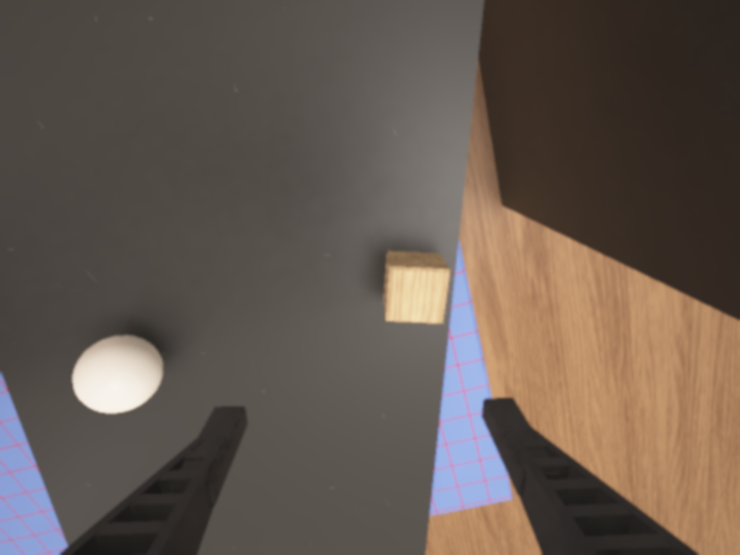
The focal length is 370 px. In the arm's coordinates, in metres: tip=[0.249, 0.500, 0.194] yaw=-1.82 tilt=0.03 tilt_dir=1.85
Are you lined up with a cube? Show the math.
Cube: at (415, 286)
Where the gripper would land: (367, 278)
Gap right in the picture ≈ 0.025 m
Gap up in the picture ≈ 0.006 m (measured in the arm's xy plane; from this camera angle, the point appears below the landing spot)
Picture right, in the arm's axes = (cos(yaw), sin(yaw)) = (cos(-1.82), sin(-1.82)) = (-0.247, -0.969)
Picture up, in the arm's axes = (-sin(yaw), cos(yaw)) = (0.969, -0.247)
Move = gap right · picture right + gap up · picture up = 0.025 · (-0.247, -0.969) + 0.006 · (0.969, -0.247) = (0.000, -0.026) m
Target = tip + move = (0.249, 0.500) + (0.000, -0.026) = (0.249, 0.474) m
Length of the move = √(0.000² + (-0.026)²) = 0.026 m
Lined up (within 0.02 m)? 0.026 ≥ 0.02, so no
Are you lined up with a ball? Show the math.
Ball: at (117, 373)
Where the gripper would land: (367, 278)
Gap right in the picture ≈ -0.132 m
Gap up in the picture ≈ -0.038 m
Picture right, in the arm's axes = (cos(yaw), sin(yaw)) = (cos(-1.82), sin(-1.82)) = (-0.247, -0.969)
Picture up, in the arm's axes = (-sin(yaw), cos(yaw)) = (0.969, -0.247)
Move = gap right · picture right + gap up · picture up = -0.132 · (-0.247, -0.969) + (-0.038) · (0.969, -0.247) = (-0.004, 0.137) m
Target = tip + move = (0.249, 0.500) + (-0.004, 0.137) = (0.245, 0.637) m
Length of the move = √((-0.004)² + 0.137²) = 0.137 m
Lined up (within 0.02 m)? 0.137 ≥ 0.02, so no
